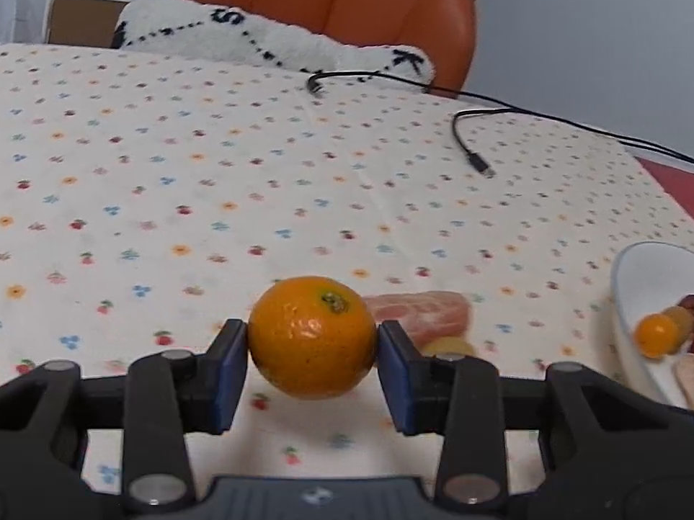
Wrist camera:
For the white plate at (655,275) versus the large orange at (311,330), the deeper object is the white plate.
The width across the large orange at (311,330) works out to 1.4 inches.
